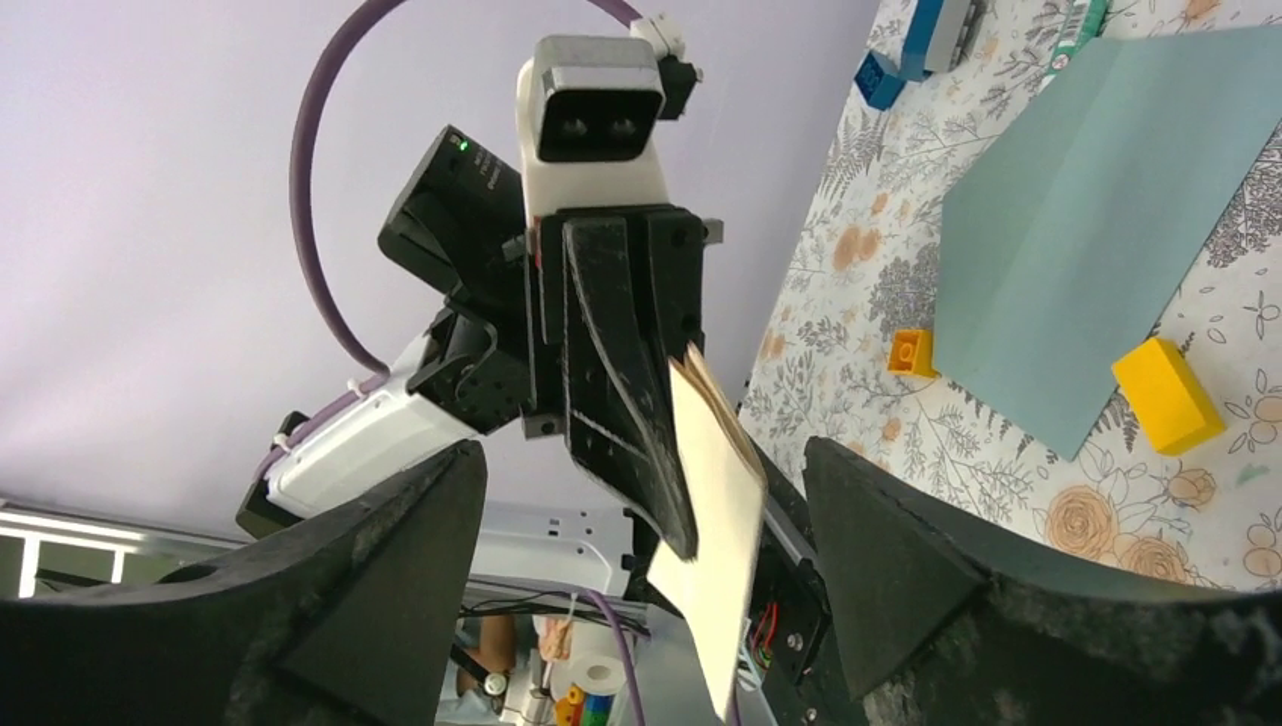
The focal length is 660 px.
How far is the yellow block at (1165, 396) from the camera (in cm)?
28.9
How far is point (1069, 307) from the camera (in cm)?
36.7
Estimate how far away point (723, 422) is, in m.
0.18
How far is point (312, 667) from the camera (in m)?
0.07
